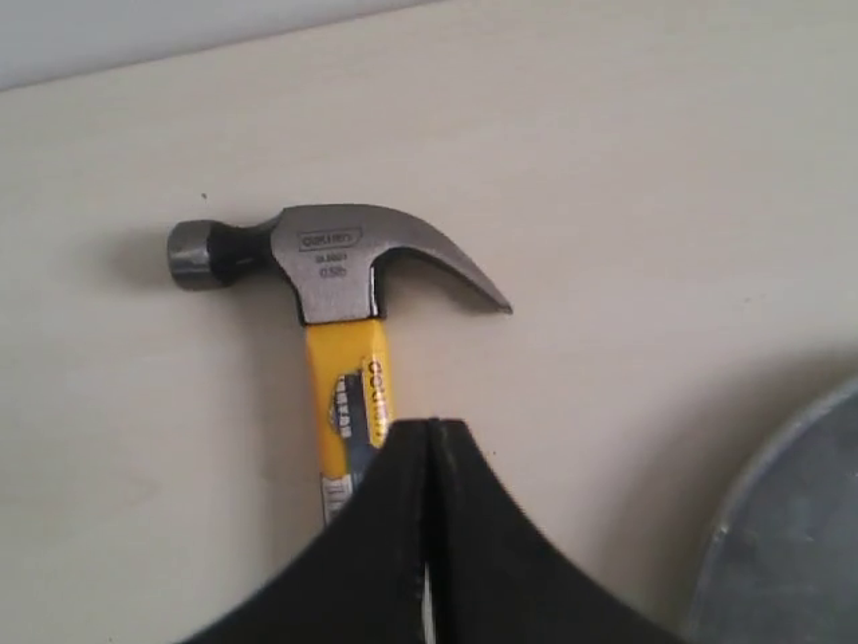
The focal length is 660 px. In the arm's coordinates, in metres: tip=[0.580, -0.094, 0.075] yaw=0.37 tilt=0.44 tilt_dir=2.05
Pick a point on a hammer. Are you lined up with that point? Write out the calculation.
Hammer: at (331, 248)
Spot straight below the gripper: (445, 412)
Error right in the image ≈ -0.035 m
Error up in the image ≈ 0.051 m
Image right, in the arm's axes = (cos(yaw), sin(yaw)) = (cos(0.37), sin(0.37)) = (0.932, 0.362)
Image up, in the arm's axes = (-sin(yaw), cos(yaw)) = (-0.362, 0.932)
Move = error right × image right + error up × image up = -0.035 × (0.932, 0.362) + 0.051 × (-0.362, 0.932) = (-0.051, 0.035) m
New position = tip + move = (0.580, -0.094) + (-0.051, 0.035) = (0.529, -0.059) m
Distance to move = √((-0.051)² + 0.035²) = 0.062 m
Lined up (within 0.02 m)? 0.062 ≥ 0.02, so no
